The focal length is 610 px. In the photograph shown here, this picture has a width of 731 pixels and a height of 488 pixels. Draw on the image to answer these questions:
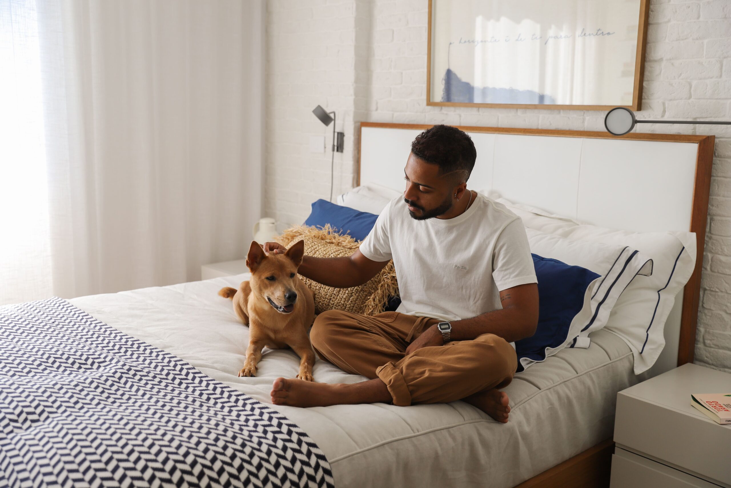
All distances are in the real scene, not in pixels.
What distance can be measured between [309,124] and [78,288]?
5.14 feet

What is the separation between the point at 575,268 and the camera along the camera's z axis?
75.5 inches

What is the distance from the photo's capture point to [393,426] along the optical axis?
139cm

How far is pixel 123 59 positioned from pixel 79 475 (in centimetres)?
270

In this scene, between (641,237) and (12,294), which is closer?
(641,237)

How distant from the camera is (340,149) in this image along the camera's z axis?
3.40 metres

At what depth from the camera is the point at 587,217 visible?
2371 millimetres

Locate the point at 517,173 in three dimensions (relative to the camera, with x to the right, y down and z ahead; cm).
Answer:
(65, -30, 258)

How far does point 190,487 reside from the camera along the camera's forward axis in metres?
1.11

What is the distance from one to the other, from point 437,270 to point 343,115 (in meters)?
1.75

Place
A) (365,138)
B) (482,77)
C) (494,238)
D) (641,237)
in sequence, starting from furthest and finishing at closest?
(365,138) > (482,77) > (641,237) > (494,238)

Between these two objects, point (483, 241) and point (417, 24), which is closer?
point (483, 241)

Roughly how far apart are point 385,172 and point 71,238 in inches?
66.0

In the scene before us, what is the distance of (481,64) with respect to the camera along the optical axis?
2744 mm

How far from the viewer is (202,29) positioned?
11.6 feet

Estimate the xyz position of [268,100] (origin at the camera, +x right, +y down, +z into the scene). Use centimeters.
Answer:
(-62, -91, 386)

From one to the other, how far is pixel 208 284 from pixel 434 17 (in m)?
1.63

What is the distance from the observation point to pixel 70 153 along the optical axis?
3111 mm

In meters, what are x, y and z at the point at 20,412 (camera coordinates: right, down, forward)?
(-0.75, 0.36, 1.31)

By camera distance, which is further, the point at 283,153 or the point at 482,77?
the point at 283,153

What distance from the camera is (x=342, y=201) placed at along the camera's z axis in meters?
2.96

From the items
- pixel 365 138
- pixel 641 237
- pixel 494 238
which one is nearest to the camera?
pixel 494 238

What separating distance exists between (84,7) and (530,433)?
2919mm
